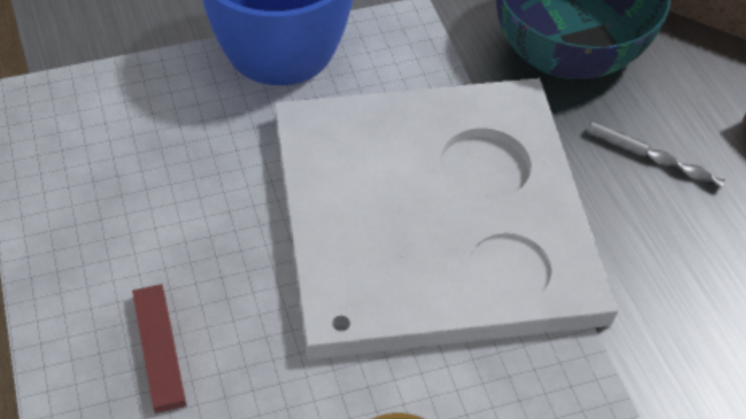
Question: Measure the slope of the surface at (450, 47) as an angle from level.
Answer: 6°

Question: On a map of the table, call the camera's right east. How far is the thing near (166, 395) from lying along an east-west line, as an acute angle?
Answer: 74°

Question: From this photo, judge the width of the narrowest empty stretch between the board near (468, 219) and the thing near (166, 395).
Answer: 6.6 cm

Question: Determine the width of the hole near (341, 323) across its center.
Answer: 1.0 cm

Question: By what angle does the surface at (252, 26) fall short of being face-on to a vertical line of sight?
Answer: 87°

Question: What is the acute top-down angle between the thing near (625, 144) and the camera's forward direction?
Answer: 63°

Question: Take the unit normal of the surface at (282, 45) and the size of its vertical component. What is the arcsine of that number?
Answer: 7°

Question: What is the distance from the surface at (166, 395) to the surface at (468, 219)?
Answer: 19.1 cm

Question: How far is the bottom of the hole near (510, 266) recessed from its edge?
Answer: 0.3 cm

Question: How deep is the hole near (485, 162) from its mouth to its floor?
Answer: 0.8 cm

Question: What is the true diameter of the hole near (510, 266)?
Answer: 4.5 cm

